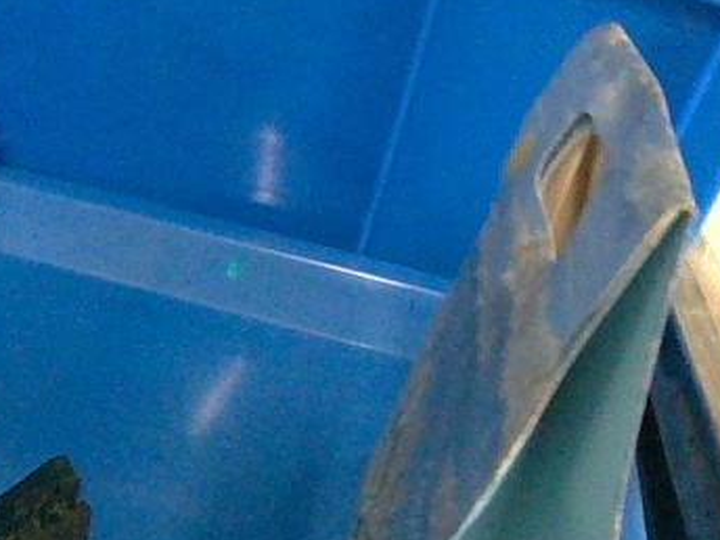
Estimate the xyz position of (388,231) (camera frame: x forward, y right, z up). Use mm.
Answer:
(346, 12, 16)

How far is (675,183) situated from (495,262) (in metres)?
0.084

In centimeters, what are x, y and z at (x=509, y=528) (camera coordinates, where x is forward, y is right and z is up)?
(14.5, 2.6, -4.5)

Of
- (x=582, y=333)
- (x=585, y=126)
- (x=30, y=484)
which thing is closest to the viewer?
(x=30, y=484)

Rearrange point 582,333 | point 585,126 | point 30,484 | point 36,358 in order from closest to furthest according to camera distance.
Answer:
point 30,484
point 582,333
point 585,126
point 36,358

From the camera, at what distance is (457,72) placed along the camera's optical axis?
0.309 metres

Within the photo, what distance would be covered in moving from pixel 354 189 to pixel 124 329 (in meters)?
0.106

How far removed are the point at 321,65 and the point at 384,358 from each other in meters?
0.117

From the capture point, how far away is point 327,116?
32.5cm

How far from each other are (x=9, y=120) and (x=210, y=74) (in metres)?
0.091

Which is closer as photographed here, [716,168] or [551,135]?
[551,135]

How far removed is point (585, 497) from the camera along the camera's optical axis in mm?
132

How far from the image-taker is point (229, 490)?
26.9cm

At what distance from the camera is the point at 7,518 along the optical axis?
8.5 cm

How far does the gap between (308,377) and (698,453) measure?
0.479 feet

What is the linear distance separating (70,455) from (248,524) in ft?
0.204

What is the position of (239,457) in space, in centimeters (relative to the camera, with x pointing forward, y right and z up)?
(28.1, -4.1, -6.4)

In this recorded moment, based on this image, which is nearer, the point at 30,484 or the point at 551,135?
the point at 30,484

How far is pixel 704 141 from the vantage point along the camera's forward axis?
31.3 cm

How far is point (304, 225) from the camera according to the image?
1.154ft

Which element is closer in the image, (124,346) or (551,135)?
(551,135)

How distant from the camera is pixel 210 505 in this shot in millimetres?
262

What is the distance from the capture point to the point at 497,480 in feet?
0.423
